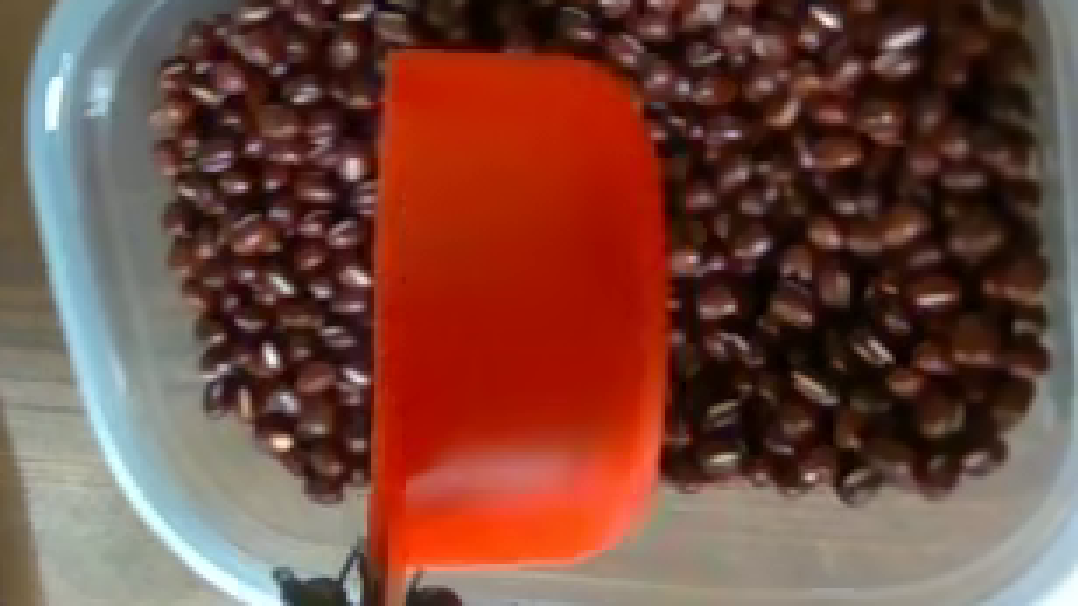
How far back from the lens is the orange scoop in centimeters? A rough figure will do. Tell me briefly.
The orange scoop lies at roughly 10 centimetres from the camera.

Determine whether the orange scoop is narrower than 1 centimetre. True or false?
false

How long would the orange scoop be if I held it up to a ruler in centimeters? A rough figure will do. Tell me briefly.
The actual length of the orange scoop is close to 5 centimetres.

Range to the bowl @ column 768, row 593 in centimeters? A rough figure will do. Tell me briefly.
The camera sees the bowl @ column 768, row 593 at a depth of 16 centimetres.

